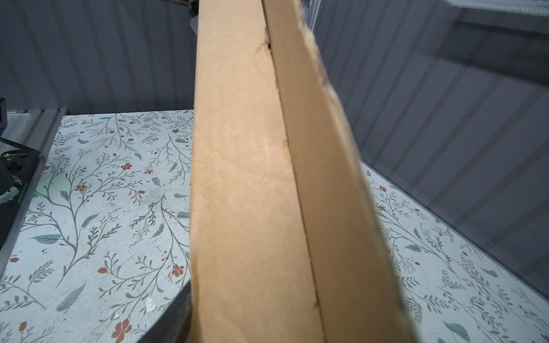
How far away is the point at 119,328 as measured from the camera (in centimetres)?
21.0

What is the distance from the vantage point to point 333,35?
2.076 feet

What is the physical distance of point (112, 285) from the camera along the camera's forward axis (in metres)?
0.238

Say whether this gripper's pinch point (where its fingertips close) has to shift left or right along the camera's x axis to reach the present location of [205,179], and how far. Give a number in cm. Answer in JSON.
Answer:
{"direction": "left", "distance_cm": 2.3}

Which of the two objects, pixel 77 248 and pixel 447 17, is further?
pixel 447 17

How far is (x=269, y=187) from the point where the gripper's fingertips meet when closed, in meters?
0.045

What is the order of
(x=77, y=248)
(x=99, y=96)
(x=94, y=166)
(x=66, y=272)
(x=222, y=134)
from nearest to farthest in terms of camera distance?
(x=222, y=134), (x=66, y=272), (x=77, y=248), (x=94, y=166), (x=99, y=96)

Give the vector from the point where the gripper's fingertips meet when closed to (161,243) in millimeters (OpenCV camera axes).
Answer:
(-152, 57, 194)

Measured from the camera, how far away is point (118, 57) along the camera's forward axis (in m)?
0.508

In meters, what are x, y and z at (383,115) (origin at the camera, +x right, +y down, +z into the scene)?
(0.337, -0.134, 0.542)

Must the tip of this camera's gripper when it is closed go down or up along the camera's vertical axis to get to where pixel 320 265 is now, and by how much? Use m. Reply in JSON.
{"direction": "up", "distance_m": 0.020}

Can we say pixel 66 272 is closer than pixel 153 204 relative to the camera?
Yes

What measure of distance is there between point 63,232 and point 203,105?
13.25 inches

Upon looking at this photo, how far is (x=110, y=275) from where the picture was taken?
0.246 m

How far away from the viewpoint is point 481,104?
38.0 centimetres

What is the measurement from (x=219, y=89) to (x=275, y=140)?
0.123 feet

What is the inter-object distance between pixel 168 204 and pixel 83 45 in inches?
17.60

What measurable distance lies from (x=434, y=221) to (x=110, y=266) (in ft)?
1.987

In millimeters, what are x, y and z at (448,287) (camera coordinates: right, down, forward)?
(300, 185, 314)

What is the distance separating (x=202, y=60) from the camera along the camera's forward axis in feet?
0.335

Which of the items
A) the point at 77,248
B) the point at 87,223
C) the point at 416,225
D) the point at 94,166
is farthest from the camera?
the point at 416,225

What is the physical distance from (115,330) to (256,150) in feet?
0.867

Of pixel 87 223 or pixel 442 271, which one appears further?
pixel 442 271

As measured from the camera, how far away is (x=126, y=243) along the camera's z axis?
0.917ft

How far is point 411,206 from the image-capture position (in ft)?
1.488

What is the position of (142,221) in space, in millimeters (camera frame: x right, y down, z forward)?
(-194, 83, 309)

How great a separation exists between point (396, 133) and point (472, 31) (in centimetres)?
22.3
